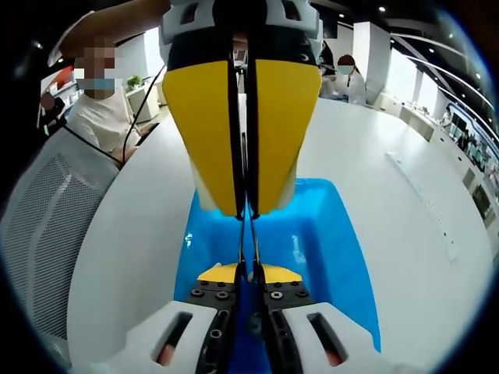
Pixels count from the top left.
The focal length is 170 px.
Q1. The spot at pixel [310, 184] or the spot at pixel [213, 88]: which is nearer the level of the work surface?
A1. the spot at pixel [310, 184]

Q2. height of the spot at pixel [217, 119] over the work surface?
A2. 13.0 cm

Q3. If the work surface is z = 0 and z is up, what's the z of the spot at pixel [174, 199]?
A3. 0.0 cm

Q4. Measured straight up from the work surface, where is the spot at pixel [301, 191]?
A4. 4.1 cm

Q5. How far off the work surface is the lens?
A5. 14.5 cm

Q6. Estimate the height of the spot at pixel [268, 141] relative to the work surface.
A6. 12.4 cm

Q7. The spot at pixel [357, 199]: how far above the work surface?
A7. 0.0 cm

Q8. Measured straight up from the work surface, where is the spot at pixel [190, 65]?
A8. 14.6 cm

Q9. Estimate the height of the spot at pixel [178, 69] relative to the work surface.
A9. 14.6 cm

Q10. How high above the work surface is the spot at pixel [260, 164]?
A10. 11.9 cm

